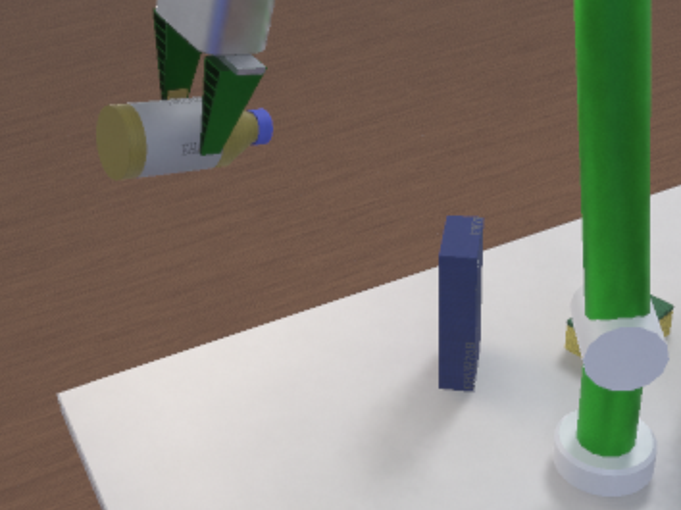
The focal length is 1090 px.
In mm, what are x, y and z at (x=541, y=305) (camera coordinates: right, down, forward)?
(234, 58, 1296)

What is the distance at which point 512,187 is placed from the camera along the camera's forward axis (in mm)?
2839

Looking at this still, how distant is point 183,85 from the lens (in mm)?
896

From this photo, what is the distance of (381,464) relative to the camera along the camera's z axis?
43.01 inches

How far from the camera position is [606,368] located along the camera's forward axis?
966 millimetres

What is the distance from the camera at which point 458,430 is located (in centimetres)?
112.9

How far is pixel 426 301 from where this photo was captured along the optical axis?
4.306 ft

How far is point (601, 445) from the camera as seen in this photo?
1.03m

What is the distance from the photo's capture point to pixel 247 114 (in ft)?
2.97

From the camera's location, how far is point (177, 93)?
0.90 meters
